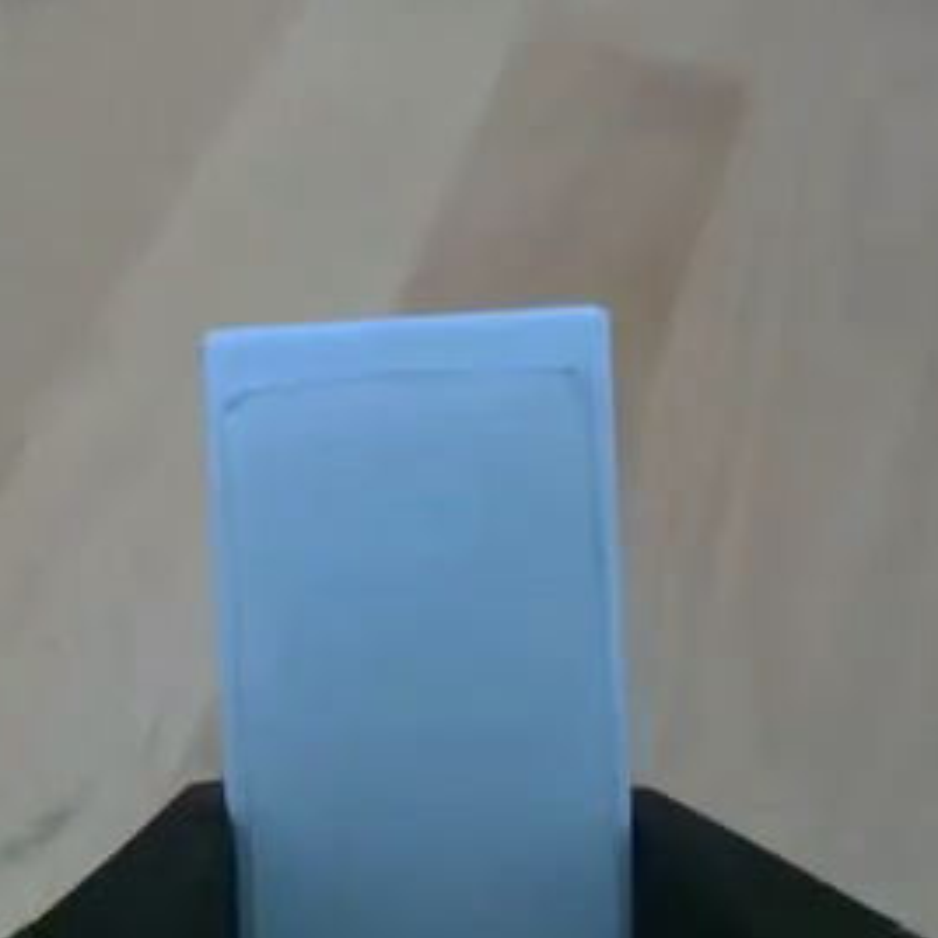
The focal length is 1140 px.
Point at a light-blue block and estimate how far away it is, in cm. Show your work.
Pixel: (418, 565)
Edge pixels: (223, 689), (622, 668)
Size in the image = √((622 − 223)² + (689 − 668)²) = 400 px
Real size ≈ 3.4 cm
Distance from the camera = focal length × real size / size in the image = 1140 × 3.4 / 400 = 9.7 cm
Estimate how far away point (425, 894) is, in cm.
9.6
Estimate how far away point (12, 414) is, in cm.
19.3
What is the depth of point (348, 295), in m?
0.206
